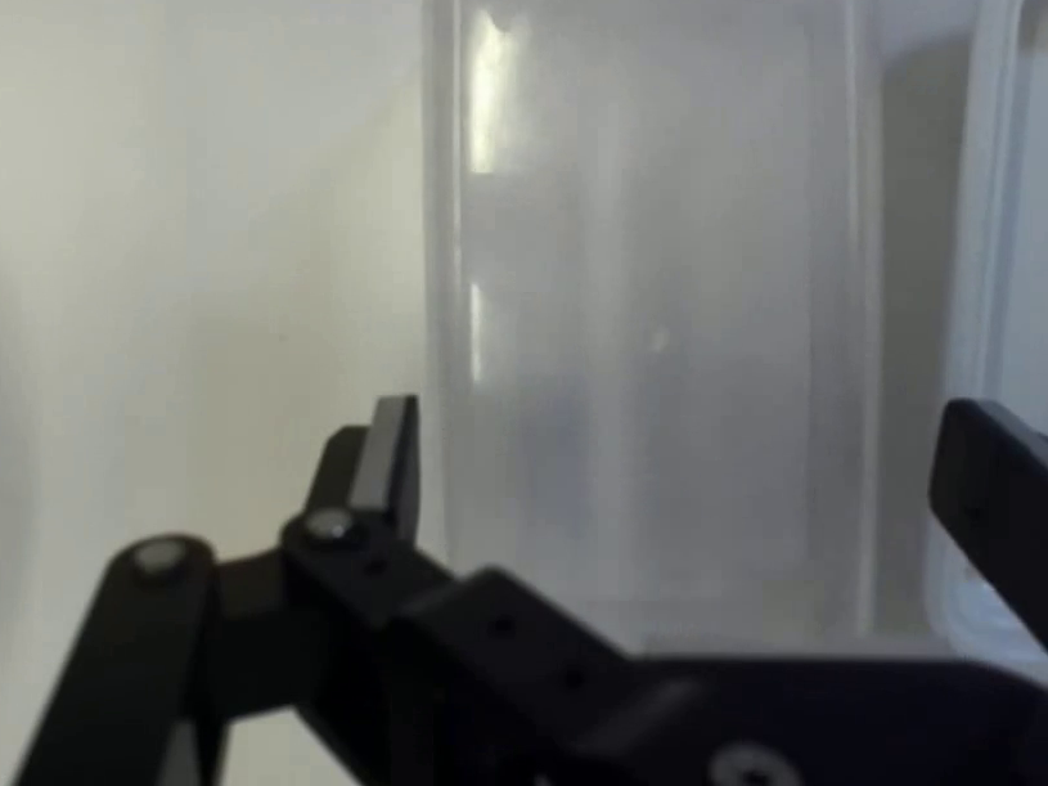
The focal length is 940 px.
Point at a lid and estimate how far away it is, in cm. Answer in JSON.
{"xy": [652, 63], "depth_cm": 22.3}
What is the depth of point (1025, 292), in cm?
21.8
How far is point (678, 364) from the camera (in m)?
0.231
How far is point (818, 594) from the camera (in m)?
0.232
